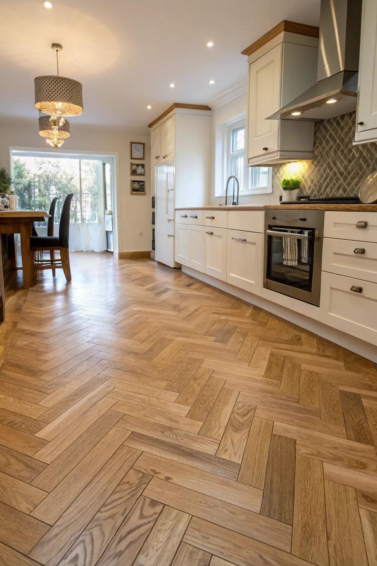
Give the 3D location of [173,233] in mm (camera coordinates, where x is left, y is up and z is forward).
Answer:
(218, 721, 5037)

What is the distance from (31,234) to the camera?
426 cm

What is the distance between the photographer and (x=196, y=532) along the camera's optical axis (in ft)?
2.98

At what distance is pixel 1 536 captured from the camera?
0.88 m

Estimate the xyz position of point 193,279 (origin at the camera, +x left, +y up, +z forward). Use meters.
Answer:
(-0.06, 0.05, 4.39)

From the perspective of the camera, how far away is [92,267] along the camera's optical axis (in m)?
5.31

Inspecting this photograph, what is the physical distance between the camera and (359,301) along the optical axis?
197 centimetres

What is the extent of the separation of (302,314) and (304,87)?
1.91 metres

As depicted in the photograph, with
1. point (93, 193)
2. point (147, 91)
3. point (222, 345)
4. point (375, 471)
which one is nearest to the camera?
point (375, 471)

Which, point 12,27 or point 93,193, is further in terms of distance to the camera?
point 93,193

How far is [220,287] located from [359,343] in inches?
73.3

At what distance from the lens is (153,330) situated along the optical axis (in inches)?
95.1

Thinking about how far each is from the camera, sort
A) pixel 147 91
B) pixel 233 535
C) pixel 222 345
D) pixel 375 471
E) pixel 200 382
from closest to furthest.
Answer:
pixel 233 535, pixel 375 471, pixel 200 382, pixel 222 345, pixel 147 91

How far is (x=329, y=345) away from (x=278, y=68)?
2.24 meters

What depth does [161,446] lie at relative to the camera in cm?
123

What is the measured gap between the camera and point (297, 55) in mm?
2796

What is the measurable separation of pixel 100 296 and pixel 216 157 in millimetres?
2626

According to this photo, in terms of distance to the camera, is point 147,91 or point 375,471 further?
point 147,91

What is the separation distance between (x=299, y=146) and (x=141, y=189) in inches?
155

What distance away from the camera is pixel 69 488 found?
1032 millimetres

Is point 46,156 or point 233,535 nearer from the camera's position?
point 233,535

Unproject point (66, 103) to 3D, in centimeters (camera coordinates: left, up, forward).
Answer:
(109, 160, 303)

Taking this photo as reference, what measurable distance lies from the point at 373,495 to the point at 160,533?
629mm
